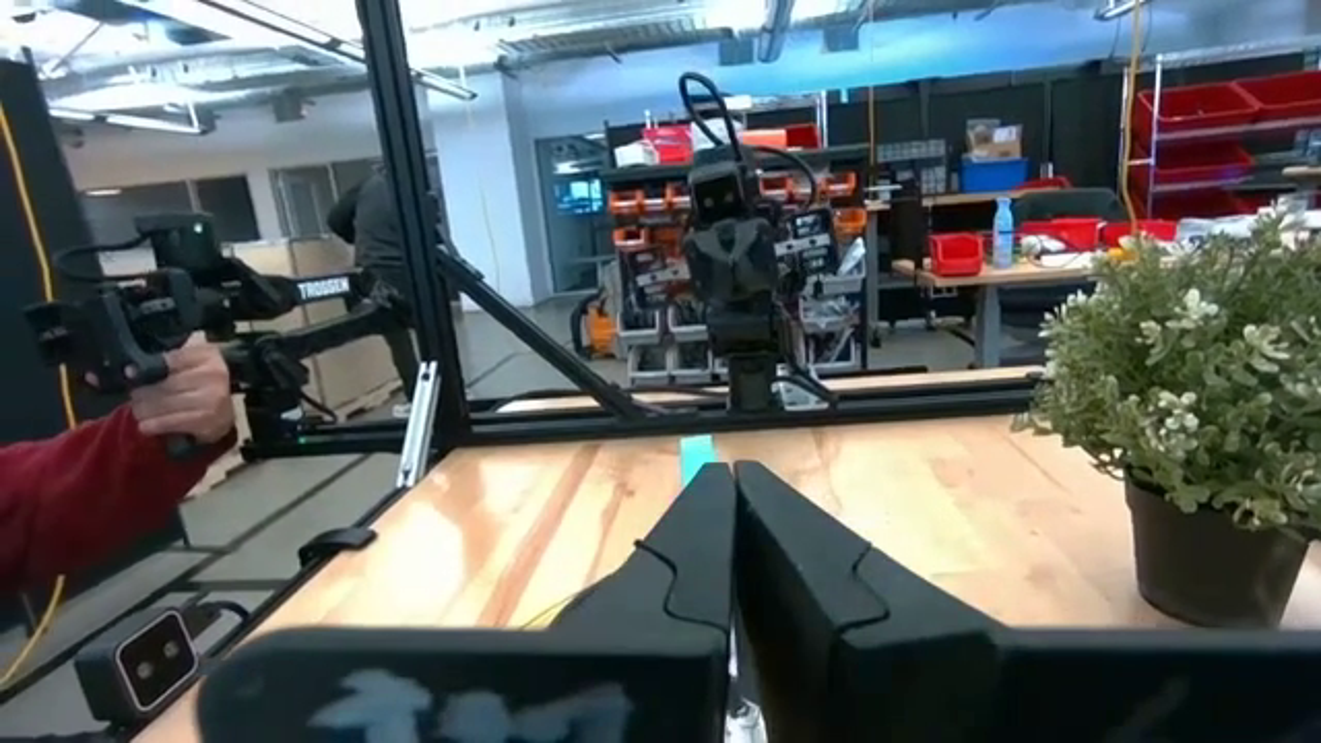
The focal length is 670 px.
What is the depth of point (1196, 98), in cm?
322.1
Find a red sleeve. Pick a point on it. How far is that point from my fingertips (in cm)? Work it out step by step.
Where the fingertips would meet: at (728, 486), depth ~ 10.9 cm
Red sleeve: at (93, 496), depth ~ 56.4 cm
Ahead = object depth - fingertip depth = 56.4 - 10.9 = 45.5 cm
Right of the fingertips ~ -49.4 cm
Down from the fingertips ~ 8.7 cm
Straight-line distance = sqrt(ahead**2 + right**2 + down**2) = sqrt(45.5**2 + (-49.4)**2 + 8.7**2) = 67.7 cm
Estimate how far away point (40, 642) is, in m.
1.971
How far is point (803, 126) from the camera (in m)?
3.321
